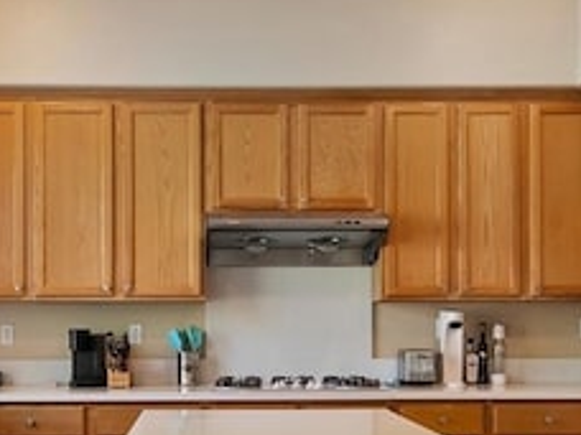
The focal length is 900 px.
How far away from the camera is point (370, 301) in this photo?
4693 millimetres

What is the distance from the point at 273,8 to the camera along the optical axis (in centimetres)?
446

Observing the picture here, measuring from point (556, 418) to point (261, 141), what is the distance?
192 centimetres

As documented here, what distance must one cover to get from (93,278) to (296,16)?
1622 mm

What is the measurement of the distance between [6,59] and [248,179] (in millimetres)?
1301

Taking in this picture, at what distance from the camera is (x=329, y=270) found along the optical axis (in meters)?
4.70

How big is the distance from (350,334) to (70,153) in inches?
66.9

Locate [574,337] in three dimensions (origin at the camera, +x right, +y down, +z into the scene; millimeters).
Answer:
(1504, 642, 4775)

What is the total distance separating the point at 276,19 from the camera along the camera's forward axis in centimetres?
445

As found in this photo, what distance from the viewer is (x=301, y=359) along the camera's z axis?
465 cm

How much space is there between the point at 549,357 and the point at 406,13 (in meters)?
1.93

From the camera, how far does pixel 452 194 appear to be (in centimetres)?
449

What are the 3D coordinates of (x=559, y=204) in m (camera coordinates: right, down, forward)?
(1.33, -0.06, 4.52)

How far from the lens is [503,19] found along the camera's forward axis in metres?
4.52

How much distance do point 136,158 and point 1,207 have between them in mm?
700

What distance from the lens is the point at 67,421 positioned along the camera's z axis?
3954 mm

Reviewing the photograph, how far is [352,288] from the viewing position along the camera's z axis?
469 centimetres

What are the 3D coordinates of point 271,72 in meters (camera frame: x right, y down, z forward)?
(-0.10, -0.70, 4.42)
